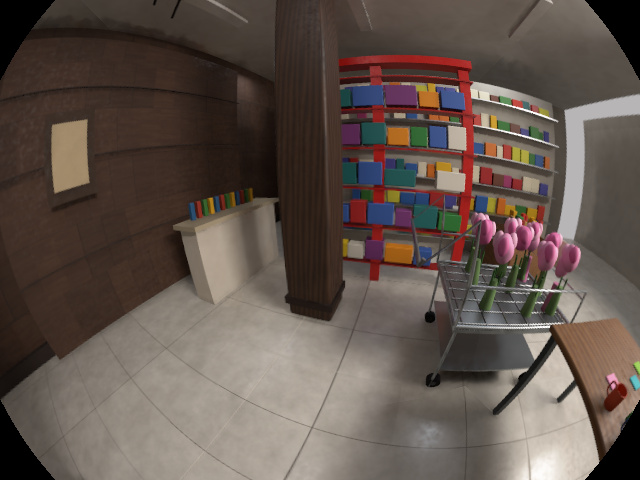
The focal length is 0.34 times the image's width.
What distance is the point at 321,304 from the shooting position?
1.890m

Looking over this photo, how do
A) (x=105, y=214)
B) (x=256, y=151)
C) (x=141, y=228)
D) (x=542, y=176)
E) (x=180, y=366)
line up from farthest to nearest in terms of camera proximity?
(x=256, y=151) → (x=542, y=176) → (x=141, y=228) → (x=105, y=214) → (x=180, y=366)

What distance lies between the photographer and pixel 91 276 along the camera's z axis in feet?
4.424

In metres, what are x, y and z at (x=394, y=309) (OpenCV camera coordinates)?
(0.782, 0.730, 2.090)

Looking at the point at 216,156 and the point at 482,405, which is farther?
the point at 216,156

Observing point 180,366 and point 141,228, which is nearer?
point 180,366

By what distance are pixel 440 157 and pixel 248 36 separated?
148.43 inches

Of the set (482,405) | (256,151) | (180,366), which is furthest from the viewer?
(256,151)

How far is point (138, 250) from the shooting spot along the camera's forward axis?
196.4cm

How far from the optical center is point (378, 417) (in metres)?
1.012

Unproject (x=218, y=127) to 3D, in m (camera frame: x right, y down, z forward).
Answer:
(-1.659, -1.839, 2.920)

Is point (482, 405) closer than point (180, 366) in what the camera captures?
Yes

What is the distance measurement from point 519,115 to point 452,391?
414.4cm

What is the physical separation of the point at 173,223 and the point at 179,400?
2220 mm

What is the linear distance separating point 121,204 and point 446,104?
371.1 centimetres

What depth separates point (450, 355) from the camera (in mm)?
1166

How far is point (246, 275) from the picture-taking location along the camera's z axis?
2755 millimetres

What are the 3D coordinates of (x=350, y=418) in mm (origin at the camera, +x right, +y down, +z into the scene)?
(194, 1134, 1030)

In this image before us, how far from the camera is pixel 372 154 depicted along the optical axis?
10.961ft

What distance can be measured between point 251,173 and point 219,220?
2.671 m

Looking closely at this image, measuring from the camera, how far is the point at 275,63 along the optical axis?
1.308m

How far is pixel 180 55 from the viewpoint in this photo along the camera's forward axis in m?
1.792

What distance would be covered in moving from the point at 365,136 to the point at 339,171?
2.363 ft
